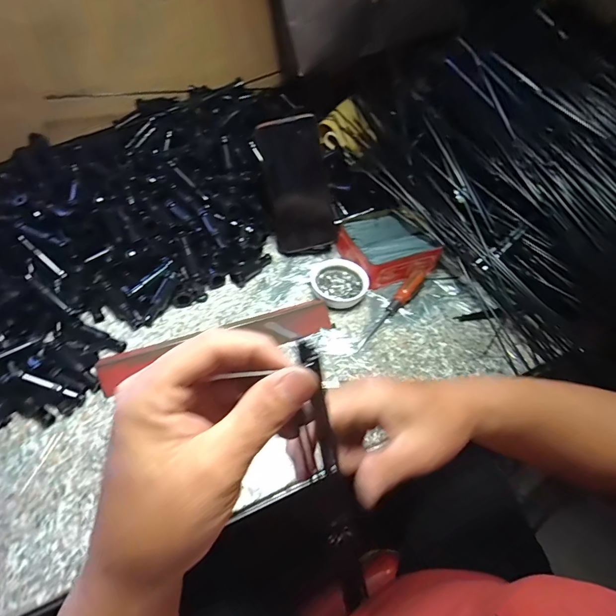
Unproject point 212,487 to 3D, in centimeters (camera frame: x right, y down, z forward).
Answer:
(-3.7, 6.9, 15.3)

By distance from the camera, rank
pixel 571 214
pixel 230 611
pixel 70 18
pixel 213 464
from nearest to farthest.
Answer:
pixel 213 464
pixel 230 611
pixel 571 214
pixel 70 18

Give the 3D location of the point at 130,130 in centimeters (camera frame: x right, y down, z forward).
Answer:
(-28.0, -28.1, 62.4)

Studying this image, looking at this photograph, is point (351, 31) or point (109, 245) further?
point (351, 31)

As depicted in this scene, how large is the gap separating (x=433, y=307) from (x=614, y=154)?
29.5 centimetres

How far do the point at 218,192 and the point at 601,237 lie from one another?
484 mm

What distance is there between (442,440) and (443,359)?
25.3cm

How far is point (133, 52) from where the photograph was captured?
1.922ft

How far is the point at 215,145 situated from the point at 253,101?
0.455 ft

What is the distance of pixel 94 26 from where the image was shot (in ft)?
1.827

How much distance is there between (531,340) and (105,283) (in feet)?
1.750

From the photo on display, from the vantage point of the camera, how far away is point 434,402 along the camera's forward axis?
254 millimetres

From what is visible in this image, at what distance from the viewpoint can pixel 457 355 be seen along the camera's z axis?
1.589ft

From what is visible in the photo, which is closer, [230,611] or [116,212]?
[230,611]

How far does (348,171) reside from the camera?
0.608 meters

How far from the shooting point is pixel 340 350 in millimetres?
474

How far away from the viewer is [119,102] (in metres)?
0.623

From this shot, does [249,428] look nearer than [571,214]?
Yes

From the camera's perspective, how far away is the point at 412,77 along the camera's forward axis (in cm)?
60.4

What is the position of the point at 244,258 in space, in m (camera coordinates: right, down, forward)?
(-0.088, -0.069, 0.550)

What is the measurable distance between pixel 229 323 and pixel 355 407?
0.902 feet

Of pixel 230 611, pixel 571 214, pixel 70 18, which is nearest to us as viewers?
pixel 230 611

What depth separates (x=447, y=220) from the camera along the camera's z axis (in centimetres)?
55.5
